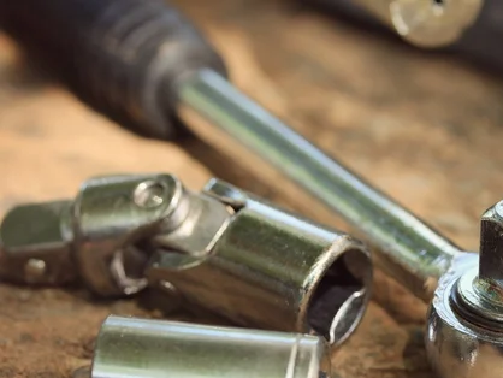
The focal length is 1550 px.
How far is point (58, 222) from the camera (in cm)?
27.6
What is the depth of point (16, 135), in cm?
33.6
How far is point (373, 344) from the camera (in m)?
0.271
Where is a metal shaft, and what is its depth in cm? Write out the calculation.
Position in the image: (315, 178)
Edge pixels: (181, 82), (443, 272)
Size in the image = √((443 − 181)² + (272 − 82)²) = 324 px
Real size ≈ 6.2 cm
Depth = focal length × real size ÷ size in the image = 1550 × 6.2 ÷ 324 = 29.7 cm
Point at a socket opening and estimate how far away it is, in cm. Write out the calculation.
Position in the image: (341, 296)
Edge pixels: (324, 337), (360, 249)
Size in the image = √((360 − 324)² + (337 − 249)²) = 95 px
Real size ≈ 1.6 cm
Depth = focal length × real size ÷ size in the image = 1550 × 1.6 ÷ 95 = 26.1 cm
